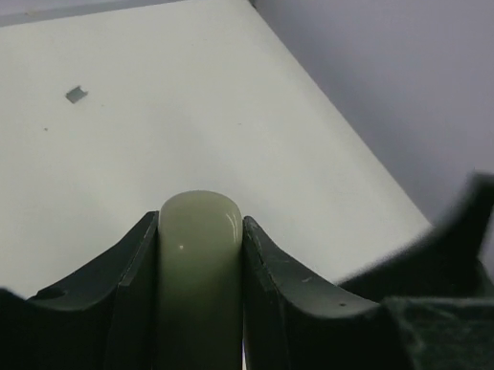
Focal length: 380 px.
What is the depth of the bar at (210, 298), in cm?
11.3
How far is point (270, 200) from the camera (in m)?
0.483
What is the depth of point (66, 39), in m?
0.498
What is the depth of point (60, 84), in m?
0.461
